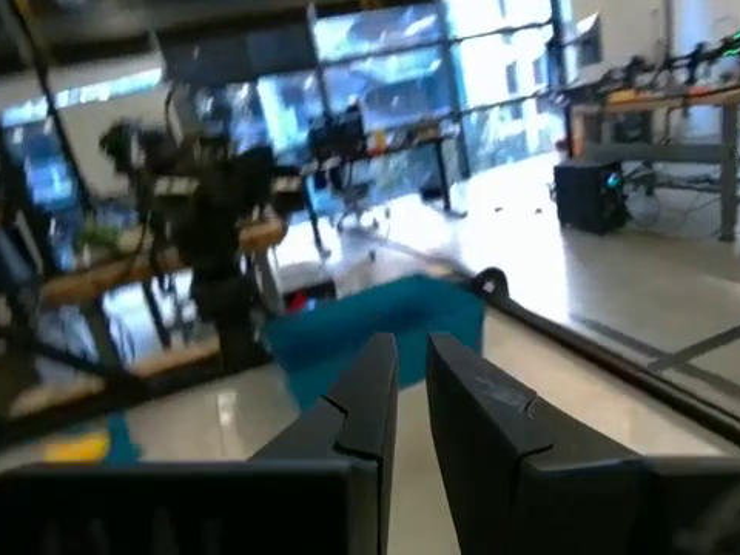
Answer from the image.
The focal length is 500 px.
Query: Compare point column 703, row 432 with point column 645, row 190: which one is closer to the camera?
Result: point column 703, row 432
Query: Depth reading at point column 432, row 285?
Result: 0.57 metres
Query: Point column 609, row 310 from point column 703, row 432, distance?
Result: 1.75 metres
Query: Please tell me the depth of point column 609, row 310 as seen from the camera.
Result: 1.97 metres
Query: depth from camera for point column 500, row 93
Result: 3.24 metres
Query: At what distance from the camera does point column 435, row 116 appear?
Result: 3.10 metres
